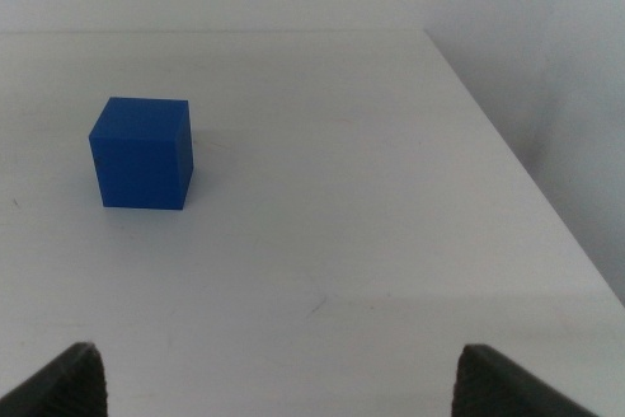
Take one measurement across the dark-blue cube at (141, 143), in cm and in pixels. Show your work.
Physical size ≈ 7.0 cm
Edges: (141, 98), (141, 207)
Apparent size = 207 - 98 = 109 px
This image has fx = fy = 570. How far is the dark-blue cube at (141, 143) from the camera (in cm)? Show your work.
Distance from the camera = focal length × physical size / apparent size = 570 × 7.0 / 109 = 36.6 cm
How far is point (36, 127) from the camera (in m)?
0.452
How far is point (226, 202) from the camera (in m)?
0.375
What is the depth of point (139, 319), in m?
0.297
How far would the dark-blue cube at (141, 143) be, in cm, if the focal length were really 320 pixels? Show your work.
Distance from the camera = focal length × physical size / apparent size = 320 × 7.0 / 109 = 20.6 cm
